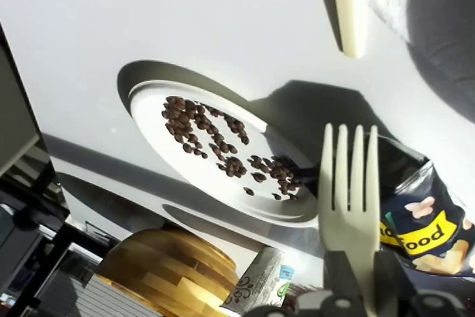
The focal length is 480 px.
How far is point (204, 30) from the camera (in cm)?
32.8
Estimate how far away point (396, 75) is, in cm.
28.1
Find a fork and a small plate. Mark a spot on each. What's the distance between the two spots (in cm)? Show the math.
Fork: pixel (347, 204), depth ≈ 18.5 cm
Small plate: pixel (292, 213), depth ≈ 50.9 cm
Offset in the image plane ≈ 1.2 cm
Depth offset = 50.9 − 18.5 = 32.4 cm
Total distance = √(offset in the image plane² + depth offset²) = √(1.2² + 32.4²) = 32.4 cm
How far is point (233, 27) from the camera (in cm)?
31.0
